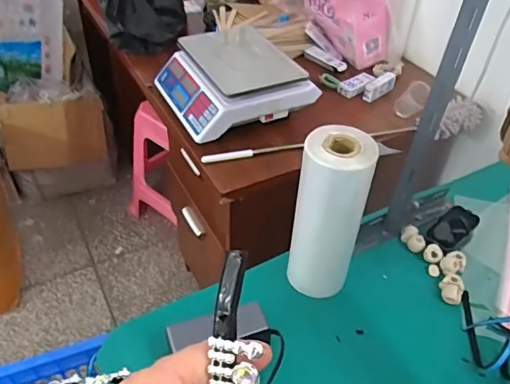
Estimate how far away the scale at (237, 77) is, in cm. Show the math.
Edge pixels: (165, 101), (292, 59)
Actual size: about 30.0 cm
Apparent size = sqrt((292 - 165)^2 + (101 - 59)^2) = 134 px
Focal length: about 490 px
Distance from the camera = focal length * actual size / apparent size = 490 * 30.0 / 134 = 109.7 cm
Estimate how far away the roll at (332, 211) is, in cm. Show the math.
Edge pixels: (347, 125), (302, 294)
Actual size: about 24.3 cm
Apparent size = sqrt((347 - 302)^2 + (294 - 125)^2) = 175 px
Distance from the camera = focal length * actual size / apparent size = 490 * 24.3 / 175 = 68.0 cm
